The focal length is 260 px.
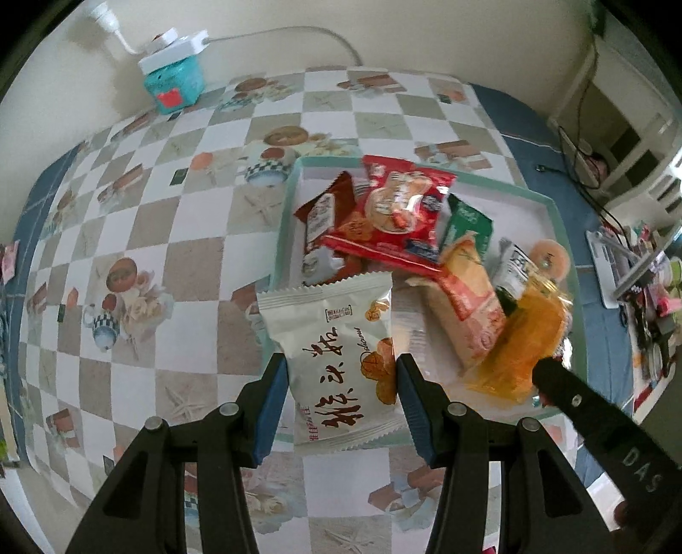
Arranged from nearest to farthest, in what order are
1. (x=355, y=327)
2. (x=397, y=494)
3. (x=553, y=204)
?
(x=355, y=327) → (x=397, y=494) → (x=553, y=204)

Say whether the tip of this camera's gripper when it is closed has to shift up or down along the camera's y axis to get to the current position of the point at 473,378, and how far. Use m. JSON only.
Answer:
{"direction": "down", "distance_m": 0.028}

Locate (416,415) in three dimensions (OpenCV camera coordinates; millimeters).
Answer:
(28, 45, 85)

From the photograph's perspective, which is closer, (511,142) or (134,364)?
(134,364)

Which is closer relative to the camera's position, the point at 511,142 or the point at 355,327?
the point at 355,327

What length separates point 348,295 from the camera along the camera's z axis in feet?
0.405

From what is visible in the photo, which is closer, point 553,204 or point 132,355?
point 132,355

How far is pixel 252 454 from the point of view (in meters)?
0.063

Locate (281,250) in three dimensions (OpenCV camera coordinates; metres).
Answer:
(-0.044, -0.032, 0.192)

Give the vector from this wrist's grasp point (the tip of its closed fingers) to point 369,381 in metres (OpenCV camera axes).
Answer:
(0.014, 0.005, -0.017)

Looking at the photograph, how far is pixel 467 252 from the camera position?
0.512 ft

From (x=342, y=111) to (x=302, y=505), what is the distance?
0.421m

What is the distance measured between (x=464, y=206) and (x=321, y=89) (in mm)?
274

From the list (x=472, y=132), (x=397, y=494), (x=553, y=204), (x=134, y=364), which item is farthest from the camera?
(x=472, y=132)

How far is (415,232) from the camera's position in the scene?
0.498ft

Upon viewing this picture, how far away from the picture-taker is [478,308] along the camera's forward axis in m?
0.156

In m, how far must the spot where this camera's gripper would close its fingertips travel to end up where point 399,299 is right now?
0.064

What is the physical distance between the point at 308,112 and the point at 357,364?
0.313 m

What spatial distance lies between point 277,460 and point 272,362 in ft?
0.385

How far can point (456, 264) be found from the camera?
0.504 feet

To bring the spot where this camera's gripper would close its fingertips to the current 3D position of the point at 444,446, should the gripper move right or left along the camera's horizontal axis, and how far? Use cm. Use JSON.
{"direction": "right", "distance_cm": 3.2}

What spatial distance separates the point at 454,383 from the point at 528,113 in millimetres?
532

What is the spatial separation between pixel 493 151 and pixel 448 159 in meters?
0.086

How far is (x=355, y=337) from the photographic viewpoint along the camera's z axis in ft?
0.384

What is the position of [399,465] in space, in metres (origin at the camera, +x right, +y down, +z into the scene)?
(0.047, 0.134, 0.169)

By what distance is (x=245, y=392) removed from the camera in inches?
3.45

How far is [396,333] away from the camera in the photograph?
0.165 m
